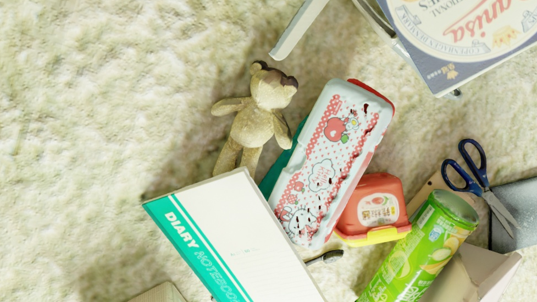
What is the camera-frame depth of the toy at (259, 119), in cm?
57.7
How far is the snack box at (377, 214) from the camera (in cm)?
64.3
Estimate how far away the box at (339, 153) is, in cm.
57.1
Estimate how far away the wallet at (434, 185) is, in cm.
70.7
